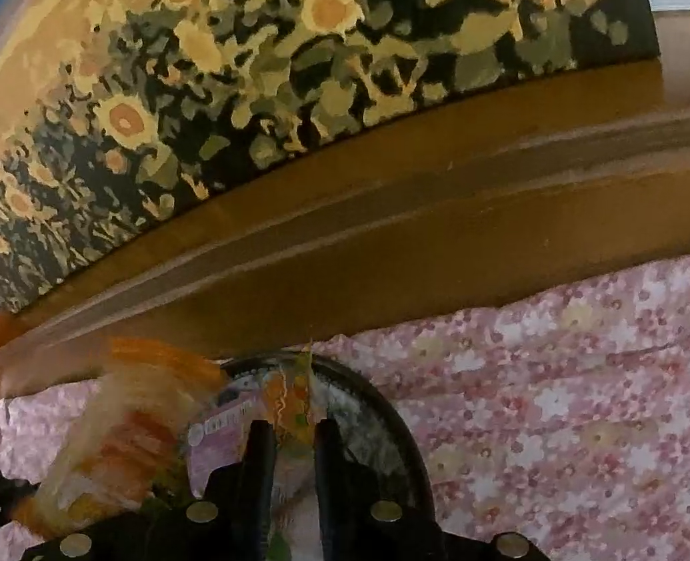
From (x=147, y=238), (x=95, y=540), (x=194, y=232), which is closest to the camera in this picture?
(x=95, y=540)

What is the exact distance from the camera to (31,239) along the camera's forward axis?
0.217 m

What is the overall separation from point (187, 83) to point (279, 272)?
87mm

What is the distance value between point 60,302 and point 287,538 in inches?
9.11

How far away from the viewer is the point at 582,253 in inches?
5.11

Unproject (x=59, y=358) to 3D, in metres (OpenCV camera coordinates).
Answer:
(-0.209, 0.053, 0.244)

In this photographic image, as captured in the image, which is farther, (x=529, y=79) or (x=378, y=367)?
(x=378, y=367)

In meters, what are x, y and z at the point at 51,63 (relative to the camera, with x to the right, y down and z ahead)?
(-0.127, -0.105, 0.131)

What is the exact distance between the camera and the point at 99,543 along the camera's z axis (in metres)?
0.058

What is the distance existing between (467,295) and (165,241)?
0.474 ft

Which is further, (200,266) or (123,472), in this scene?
(200,266)

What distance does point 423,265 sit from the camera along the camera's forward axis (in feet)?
0.479

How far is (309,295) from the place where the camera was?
0.539 feet

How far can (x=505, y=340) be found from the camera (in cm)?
14.3

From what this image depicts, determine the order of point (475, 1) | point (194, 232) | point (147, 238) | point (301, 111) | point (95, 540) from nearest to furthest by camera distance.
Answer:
point (95, 540), point (475, 1), point (301, 111), point (194, 232), point (147, 238)

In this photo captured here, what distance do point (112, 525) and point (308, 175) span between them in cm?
13.8

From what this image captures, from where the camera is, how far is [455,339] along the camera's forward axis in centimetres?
15.2

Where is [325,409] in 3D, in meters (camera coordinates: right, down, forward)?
(-0.008, 0.056, 0.173)

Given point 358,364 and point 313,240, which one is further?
point 358,364

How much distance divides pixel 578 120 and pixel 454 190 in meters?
0.052

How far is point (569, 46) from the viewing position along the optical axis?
0.115 metres

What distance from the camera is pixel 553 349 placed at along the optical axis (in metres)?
0.134

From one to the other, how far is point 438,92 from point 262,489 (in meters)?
0.141
